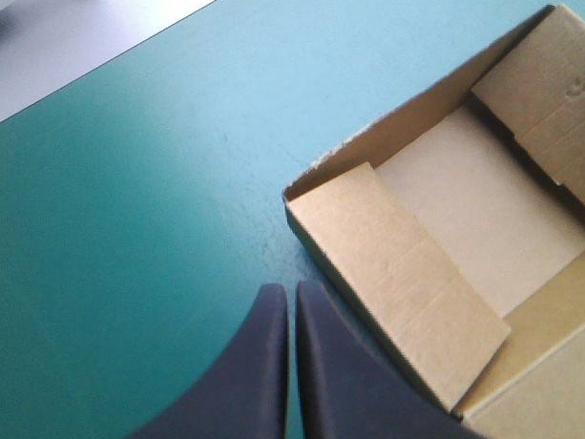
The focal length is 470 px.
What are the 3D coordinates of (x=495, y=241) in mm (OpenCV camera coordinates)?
(190, 21, 448)

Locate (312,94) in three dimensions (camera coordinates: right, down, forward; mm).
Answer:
(23, -145, 539)

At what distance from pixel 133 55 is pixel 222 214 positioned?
25.8 centimetres

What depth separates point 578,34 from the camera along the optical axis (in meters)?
0.354

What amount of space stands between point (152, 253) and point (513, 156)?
0.379 meters

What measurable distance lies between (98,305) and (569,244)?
45.2cm

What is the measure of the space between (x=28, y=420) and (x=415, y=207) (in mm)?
418

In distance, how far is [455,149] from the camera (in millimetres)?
485

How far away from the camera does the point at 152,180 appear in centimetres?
52.3

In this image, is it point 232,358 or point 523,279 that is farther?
point 523,279

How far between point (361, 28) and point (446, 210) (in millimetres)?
253

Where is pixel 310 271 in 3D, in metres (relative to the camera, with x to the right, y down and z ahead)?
(0.018, 0.051, 0.465)

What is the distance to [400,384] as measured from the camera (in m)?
0.075

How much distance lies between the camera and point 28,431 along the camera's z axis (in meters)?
0.447

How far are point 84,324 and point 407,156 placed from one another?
366 mm

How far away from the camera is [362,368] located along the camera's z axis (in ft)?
0.261

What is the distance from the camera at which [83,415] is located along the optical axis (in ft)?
1.463

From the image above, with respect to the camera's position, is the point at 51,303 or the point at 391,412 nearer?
the point at 391,412

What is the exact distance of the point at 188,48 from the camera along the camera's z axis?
58.5 centimetres

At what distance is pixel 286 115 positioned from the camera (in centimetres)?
53.2

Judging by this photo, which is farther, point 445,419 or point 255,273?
point 255,273
